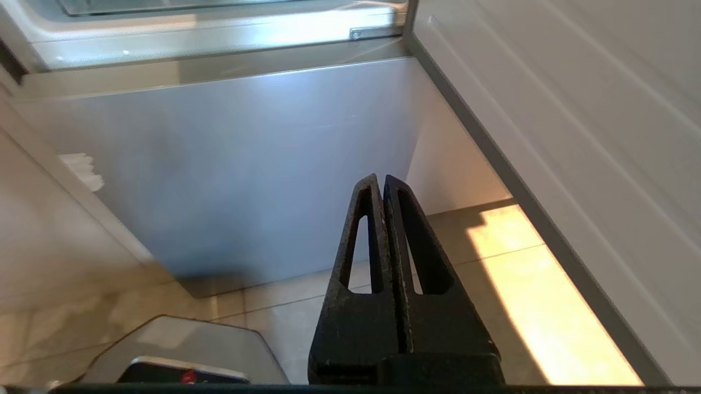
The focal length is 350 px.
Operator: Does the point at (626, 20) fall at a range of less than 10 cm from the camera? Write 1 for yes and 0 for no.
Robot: 0
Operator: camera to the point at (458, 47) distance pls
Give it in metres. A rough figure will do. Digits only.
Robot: 0.42
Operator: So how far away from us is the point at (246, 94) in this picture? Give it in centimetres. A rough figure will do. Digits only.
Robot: 53
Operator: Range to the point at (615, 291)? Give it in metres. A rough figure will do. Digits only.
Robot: 0.29
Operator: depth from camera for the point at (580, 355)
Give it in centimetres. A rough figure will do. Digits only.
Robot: 110
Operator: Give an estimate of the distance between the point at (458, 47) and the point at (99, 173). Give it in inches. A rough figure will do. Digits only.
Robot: 23
